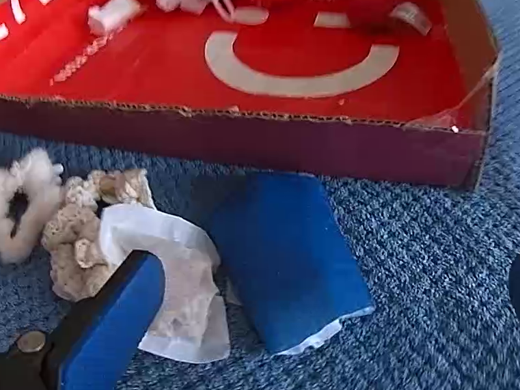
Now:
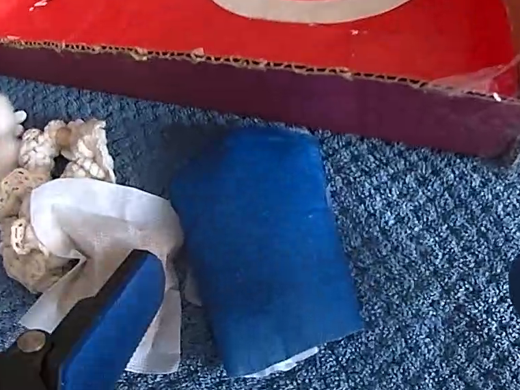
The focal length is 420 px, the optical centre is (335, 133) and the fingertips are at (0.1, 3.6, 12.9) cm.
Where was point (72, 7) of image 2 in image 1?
[95, 81]
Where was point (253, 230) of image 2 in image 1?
[279, 244]
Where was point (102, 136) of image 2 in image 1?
[145, 181]
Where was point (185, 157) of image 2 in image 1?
[220, 197]
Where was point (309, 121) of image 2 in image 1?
[313, 168]
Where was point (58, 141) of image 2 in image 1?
[101, 186]
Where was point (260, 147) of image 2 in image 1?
[280, 185]
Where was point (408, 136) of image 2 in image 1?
[391, 174]
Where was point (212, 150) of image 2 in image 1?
[241, 190]
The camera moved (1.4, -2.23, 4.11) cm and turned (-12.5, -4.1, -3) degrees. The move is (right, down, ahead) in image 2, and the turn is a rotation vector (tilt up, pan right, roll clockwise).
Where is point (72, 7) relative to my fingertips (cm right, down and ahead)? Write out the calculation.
In image 1: (95, 81)
Lens distortion: too large to triangulate
Depth by eye ~ 21.2 cm
Right of the camera ~ -16.1 cm
Down from the camera ~ -7.8 cm
Offset = (right, down, depth) - fingertips = (-16.1, -7.8, 21.2) - (0.1, 3.6, 12.9) = (-16.2, -11.4, 8.3) cm
Would closing now pinch that exact spot? no
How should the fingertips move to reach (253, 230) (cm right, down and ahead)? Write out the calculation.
In image 1: (279, 244)
Lens distortion: small
With the camera's turn undone = (279, 244) rotated by (12.5, 4.1, 3) degrees = (308, 147)
Parallax in y = 147 - 230 = -83 px
Pixels from centre = 147 - 133 = 14 px
Depth = (focal length * move down - pixels from centre * move ahead) / parallax = (420 * (-2.23) - 14 * 4.11) / (-83) = (-936.6 - 57.54) / (-83) = -994.14 / (-83) = 12.0 cm
Right of the camera = (x - centre x) * depth / focal length = (253 - 335) * 12.0 / 420 = -2.3 cm
Down from the camera = (y - centre y) * depth / focal length = (230 - 133) * 12.0 / 420 = 2.8 cm
Offset = (right, down, depth) - fingertips = (-2.3, 2.8, 12.0) - (0.1, 3.6, 12.9) = (-2.4, -0.8, -0.9) cm
Would closing now pinch that exact spot? maybe
